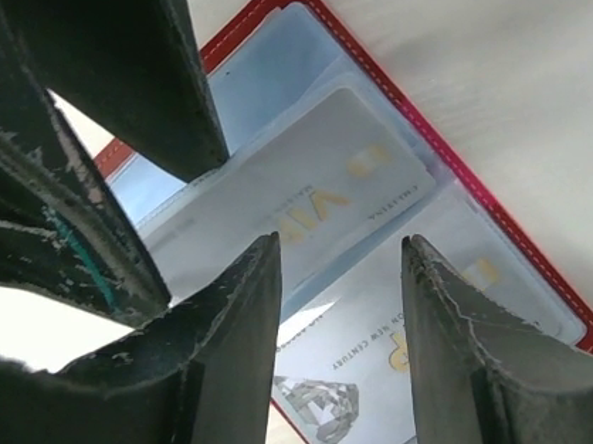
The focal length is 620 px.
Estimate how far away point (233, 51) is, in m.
0.204
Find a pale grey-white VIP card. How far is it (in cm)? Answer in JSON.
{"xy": [334, 178], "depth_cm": 19.8}
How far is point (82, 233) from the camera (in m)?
0.115
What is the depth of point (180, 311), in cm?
9.6
